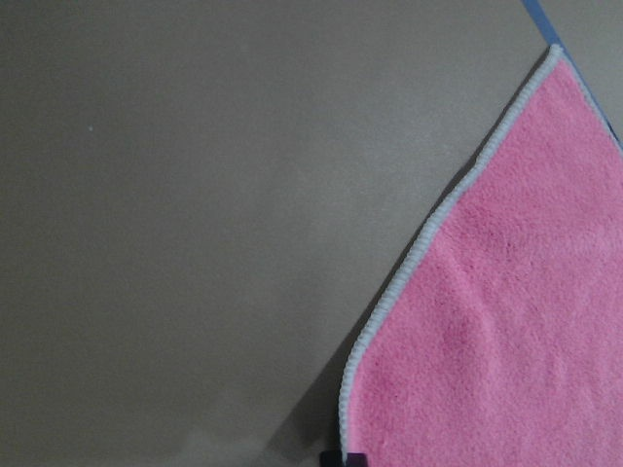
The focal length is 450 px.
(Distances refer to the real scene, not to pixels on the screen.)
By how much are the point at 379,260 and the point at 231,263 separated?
2.46 inches

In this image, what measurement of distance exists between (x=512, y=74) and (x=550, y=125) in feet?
0.11

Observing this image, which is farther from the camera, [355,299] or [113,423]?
[355,299]

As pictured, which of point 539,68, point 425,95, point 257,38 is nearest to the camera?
point 257,38

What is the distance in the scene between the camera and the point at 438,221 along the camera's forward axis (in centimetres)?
19.9

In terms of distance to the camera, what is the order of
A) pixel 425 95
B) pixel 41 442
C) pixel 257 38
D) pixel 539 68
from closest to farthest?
pixel 41 442
pixel 257 38
pixel 425 95
pixel 539 68

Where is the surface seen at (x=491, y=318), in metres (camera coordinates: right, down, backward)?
(0.083, 0.038, -0.208)

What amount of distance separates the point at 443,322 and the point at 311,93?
111 millimetres

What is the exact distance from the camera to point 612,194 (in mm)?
254

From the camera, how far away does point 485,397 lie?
20.4cm

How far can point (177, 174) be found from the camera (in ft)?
0.49

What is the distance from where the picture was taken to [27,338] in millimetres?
131

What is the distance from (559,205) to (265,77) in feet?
0.54

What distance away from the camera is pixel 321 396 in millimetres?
174

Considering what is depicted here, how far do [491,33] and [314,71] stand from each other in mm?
99

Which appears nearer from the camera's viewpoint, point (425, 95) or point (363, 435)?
point (363, 435)

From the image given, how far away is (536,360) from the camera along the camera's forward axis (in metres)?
0.22

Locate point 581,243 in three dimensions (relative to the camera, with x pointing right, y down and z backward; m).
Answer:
(0.143, 0.004, -0.238)

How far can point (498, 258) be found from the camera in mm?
213

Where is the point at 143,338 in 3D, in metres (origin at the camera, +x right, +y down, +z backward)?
(-0.054, 0.033, -0.146)

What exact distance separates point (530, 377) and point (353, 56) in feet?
0.56

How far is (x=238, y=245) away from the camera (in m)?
0.16

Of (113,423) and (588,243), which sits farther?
(588,243)
